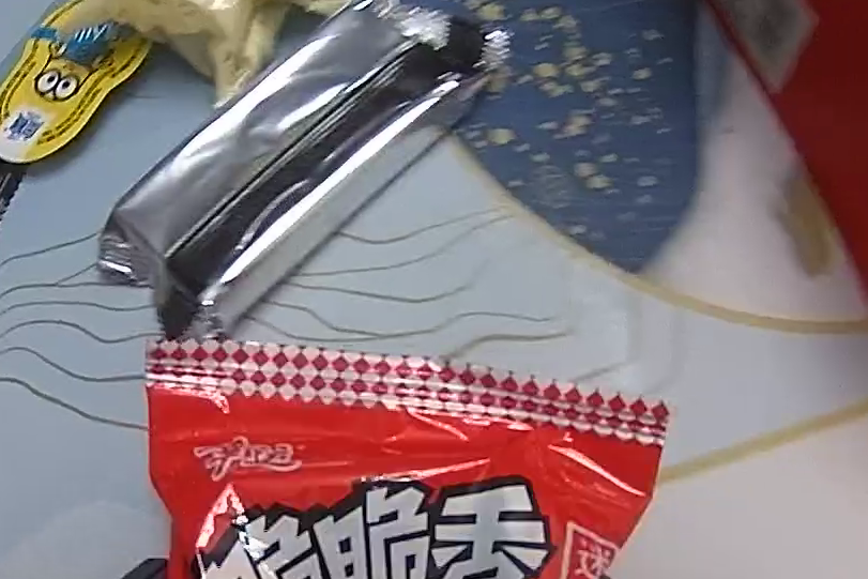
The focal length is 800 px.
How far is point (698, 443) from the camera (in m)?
0.194
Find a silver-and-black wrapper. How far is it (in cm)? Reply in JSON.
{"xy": [235, 208], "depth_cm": 20.5}
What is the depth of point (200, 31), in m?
0.216
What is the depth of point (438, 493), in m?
0.129
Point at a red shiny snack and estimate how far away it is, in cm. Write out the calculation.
Location: (396, 536)
Edges: (169, 566), (603, 572)
Apparent size = sqrt((603 - 169)**2 + (572 - 566)**2) = 434 px
Real size ~ 7.1 cm
Depth = focal length * real size / apparent size = 800 * 7.1 / 434 = 13.1 cm
